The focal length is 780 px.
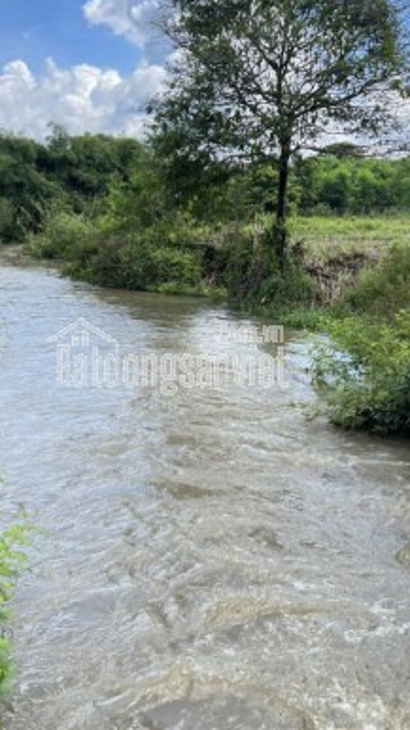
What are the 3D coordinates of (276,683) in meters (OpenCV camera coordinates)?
(0.34, 1.51, 3.78)

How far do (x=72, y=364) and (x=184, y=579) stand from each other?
7426mm

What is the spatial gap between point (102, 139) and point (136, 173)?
36.9 m

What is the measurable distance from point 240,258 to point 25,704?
66.4ft

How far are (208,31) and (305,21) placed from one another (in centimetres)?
263

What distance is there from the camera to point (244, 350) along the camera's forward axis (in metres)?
14.2

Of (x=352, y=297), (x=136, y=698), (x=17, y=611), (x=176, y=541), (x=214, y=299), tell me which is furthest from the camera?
(x=214, y=299)

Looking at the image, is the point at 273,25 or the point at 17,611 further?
the point at 273,25

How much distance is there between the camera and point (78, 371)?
11.4m

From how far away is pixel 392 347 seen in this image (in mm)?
8615

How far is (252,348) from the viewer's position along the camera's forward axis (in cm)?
1456

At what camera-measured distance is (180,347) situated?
14.1 m

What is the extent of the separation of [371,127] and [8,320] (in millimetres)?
10965

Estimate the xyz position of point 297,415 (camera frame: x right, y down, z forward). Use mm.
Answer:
(1073, 579, 9165)

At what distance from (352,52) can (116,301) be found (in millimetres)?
9021

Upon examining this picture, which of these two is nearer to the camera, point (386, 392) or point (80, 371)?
point (386, 392)

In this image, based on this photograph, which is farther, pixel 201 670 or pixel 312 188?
pixel 312 188

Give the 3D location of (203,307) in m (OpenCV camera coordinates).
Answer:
(-0.06, -1.57, 21.14)

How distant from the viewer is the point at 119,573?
4.86 m

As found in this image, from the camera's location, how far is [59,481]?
21.3ft

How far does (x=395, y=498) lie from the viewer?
6.60 metres

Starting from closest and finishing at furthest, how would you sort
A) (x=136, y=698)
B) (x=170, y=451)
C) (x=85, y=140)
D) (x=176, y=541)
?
1. (x=136, y=698)
2. (x=176, y=541)
3. (x=170, y=451)
4. (x=85, y=140)

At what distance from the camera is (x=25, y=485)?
21.0ft
